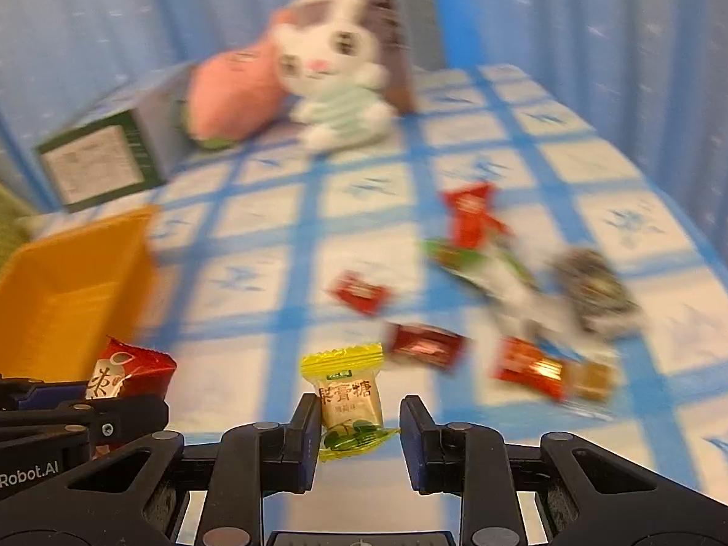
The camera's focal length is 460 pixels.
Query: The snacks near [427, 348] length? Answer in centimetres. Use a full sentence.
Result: At full length, the snacks near [427, 348] measures close to 5.4 centimetres.
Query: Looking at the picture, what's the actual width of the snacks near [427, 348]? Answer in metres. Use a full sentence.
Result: The snacks near [427, 348] measures 0.026 metres across.
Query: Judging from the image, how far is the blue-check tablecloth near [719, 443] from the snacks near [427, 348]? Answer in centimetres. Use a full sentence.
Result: A string stretched from the blue-check tablecloth near [719, 443] to the snacks near [427, 348] would measure 20.2 centimetres.
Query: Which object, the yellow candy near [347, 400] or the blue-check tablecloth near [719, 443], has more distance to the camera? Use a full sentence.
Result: Comparing the yellow candy near [347, 400] with the blue-check tablecloth near [719, 443], the object at greater depth is the blue-check tablecloth.
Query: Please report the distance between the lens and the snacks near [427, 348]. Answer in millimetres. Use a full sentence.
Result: The snacks near [427, 348] has a depth from the camera of 297 millimetres.
